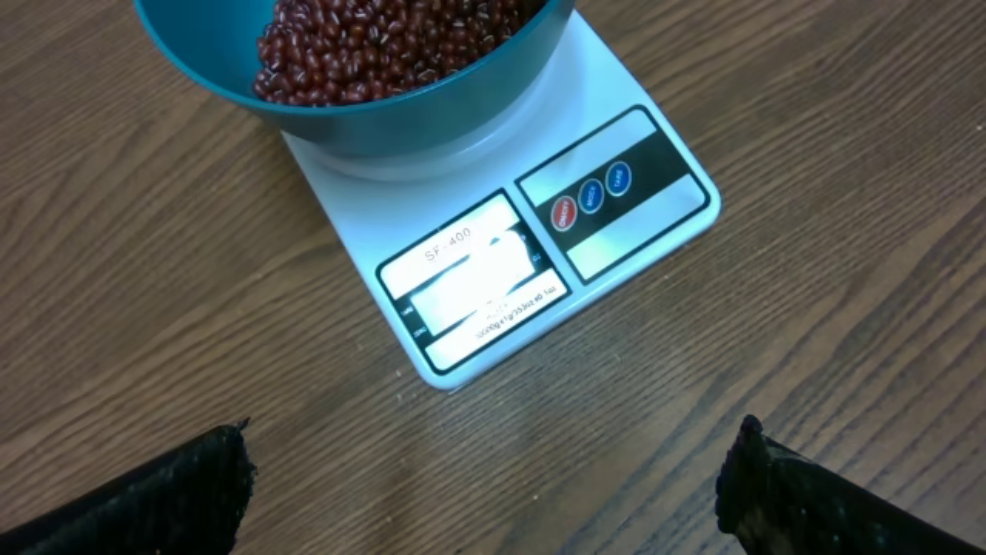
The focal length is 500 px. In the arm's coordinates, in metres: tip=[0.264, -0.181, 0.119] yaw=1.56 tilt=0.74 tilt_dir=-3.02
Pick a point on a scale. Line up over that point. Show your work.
Scale: pixel (498, 225)
Where the gripper would land: (526, 437)
Error right in the image: about -0.011 m
Error up in the image: about 0.089 m
Image right, in the arm's axes = (cos(yaw), sin(yaw)) = (cos(1.56), sin(1.56)) = (0.011, 1.000)
Image up, in the arm's axes = (-sin(yaw), cos(yaw)) = (-1.000, 0.011)
Move = error right * image right + error up * image up = -0.011 * (0.011, 1.000) + 0.089 * (-1.000, 0.011) = (-0.089, -0.010) m
New position = tip + move = (0.264, -0.181) + (-0.089, -0.010) = (0.175, -0.191) m
Distance to move = sqrt((-0.089)^2 + (-0.010)^2) = 0.090 m
Lined up before moving (within 0.02 m)? 0.090 >= 0.02, so no
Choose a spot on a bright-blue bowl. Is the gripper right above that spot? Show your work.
Bright-blue bowl: pixel (204, 31)
Where the gripper would land: (526, 437)
Error right in the image: about -0.119 m
Error up in the image: about 0.149 m
Image right, in the arm's axes = (cos(yaw), sin(yaw)) = (cos(1.56), sin(1.56)) = (0.011, 1.000)
Image up, in the arm's axes = (-sin(yaw), cos(yaw)) = (-1.000, 0.011)
Move = error right * image right + error up * image up = -0.119 * (0.011, 1.000) + 0.149 * (-1.000, 0.011) = (-0.150, -0.117) m
New position = tip + move = (0.264, -0.181) + (-0.150, -0.117) = (0.114, -0.298) m
Distance to move = sqrt((-0.150)^2 + (-0.117)^2) = 0.190 m
Lined up (within 0.02 m)? 0.190 >= 0.02, so no
